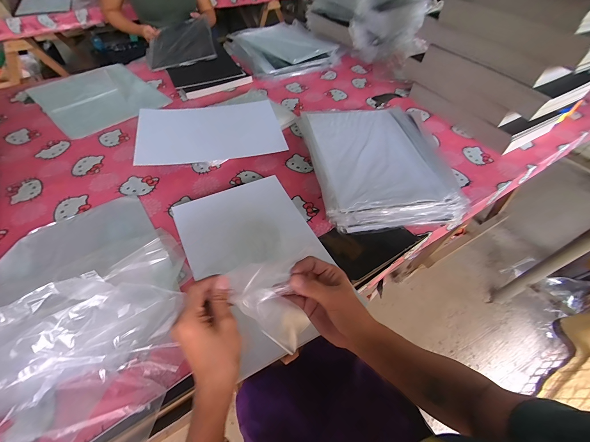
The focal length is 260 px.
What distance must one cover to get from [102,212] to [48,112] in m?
0.540

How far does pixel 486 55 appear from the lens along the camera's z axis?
729 mm

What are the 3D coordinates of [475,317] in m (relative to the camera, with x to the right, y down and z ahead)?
(0.971, 0.518, 1.421)

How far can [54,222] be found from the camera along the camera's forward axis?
1.947ft

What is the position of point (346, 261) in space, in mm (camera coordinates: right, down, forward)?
(110, 86, 566)

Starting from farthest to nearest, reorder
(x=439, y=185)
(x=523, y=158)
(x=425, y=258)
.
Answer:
(x=425, y=258)
(x=523, y=158)
(x=439, y=185)

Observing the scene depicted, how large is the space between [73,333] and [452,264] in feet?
5.305

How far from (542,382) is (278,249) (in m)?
1.441

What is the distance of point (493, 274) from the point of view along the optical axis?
1599 mm

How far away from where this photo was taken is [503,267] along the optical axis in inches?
64.15

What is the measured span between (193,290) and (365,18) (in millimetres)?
1245

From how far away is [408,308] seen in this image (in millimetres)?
1521

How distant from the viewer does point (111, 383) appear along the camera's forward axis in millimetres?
400

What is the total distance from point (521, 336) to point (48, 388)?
1882mm

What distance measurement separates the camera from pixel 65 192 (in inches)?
25.69

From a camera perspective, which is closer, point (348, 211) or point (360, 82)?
point (348, 211)

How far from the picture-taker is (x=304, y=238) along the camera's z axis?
1.846 ft

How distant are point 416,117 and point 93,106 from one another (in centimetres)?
104.5

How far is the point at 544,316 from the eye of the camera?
1456 mm

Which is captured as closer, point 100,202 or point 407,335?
point 100,202

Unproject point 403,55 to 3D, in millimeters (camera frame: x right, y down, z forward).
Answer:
(468, -715, 1146)

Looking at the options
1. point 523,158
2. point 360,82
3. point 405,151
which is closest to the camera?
point 405,151
